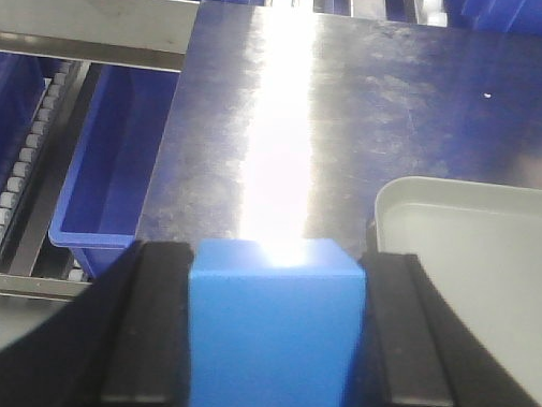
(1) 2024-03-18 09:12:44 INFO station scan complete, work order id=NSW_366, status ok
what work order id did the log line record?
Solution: NSW_366
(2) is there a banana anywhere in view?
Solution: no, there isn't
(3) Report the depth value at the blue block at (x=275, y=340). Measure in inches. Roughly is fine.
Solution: It's about 4 inches away.
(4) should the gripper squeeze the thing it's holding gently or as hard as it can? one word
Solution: gently
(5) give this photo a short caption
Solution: gripper holding a blue block
